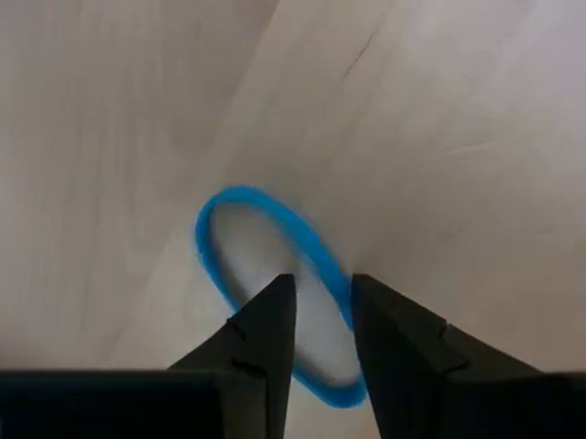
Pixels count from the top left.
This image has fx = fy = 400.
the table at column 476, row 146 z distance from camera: 9.0 cm
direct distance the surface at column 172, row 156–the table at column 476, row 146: 7.0 cm
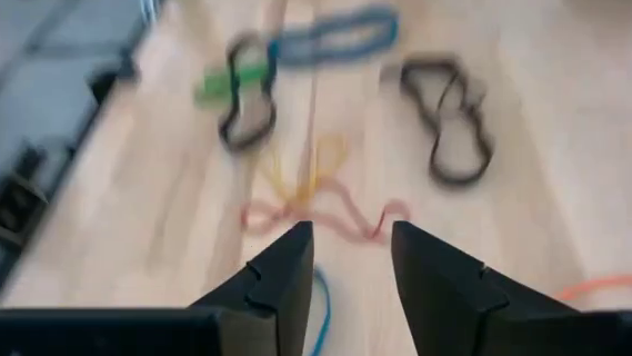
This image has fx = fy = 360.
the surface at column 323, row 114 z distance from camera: 33.8 cm
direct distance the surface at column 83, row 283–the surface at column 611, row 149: 41.9 cm
